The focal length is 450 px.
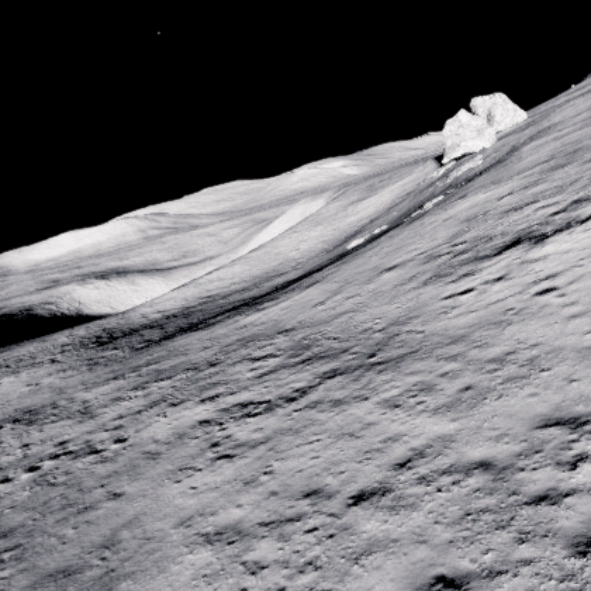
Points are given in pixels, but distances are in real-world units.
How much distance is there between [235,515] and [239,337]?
639 inches

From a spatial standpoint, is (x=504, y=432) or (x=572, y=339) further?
(x=572, y=339)

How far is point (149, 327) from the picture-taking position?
171 ft

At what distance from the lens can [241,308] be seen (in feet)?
126

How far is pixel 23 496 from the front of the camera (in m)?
18.1

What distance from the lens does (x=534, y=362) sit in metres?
11.0

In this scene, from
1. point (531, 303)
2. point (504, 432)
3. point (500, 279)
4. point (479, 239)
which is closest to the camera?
point (504, 432)

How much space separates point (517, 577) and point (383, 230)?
36.7 metres

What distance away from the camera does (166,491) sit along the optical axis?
13906mm

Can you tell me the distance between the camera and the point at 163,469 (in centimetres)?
1532

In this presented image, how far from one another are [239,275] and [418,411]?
182 feet

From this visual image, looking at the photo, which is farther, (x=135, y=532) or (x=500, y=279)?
(x=500, y=279)

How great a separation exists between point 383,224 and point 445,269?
92.4 ft

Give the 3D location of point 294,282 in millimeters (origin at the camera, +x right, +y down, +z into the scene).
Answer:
(198, -1230, 39502)

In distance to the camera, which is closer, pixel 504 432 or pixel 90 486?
pixel 504 432

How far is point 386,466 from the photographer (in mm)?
10327

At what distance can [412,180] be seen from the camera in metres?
64.2

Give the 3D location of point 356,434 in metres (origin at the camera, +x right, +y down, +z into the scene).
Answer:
(1.71, 3.68, 12.08)

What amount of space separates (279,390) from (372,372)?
395 centimetres

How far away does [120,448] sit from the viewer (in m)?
18.7

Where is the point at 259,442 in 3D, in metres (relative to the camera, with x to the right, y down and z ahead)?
(-0.97, 4.41, 14.08)

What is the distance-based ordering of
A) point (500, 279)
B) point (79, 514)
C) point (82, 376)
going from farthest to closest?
1. point (82, 376)
2. point (500, 279)
3. point (79, 514)

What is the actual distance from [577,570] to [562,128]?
4187 cm
